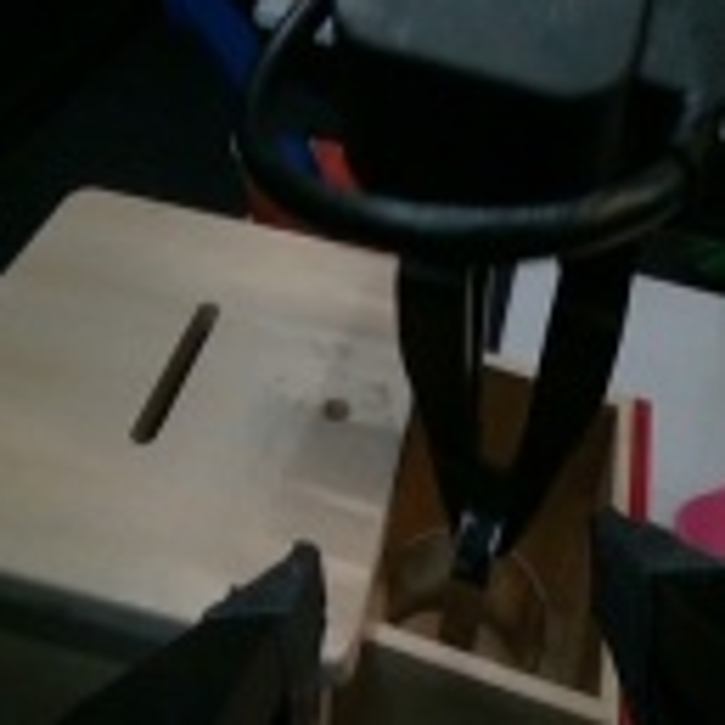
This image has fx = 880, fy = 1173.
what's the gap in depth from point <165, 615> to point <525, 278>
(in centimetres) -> 30.6 centimetres.
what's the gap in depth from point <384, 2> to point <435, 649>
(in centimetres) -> 6.8 centimetres.
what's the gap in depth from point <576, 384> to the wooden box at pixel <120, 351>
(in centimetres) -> 6.2 centimetres.
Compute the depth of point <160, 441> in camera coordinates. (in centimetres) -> 25.8 centimetres.
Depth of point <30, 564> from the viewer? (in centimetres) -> 22.7 centimetres.
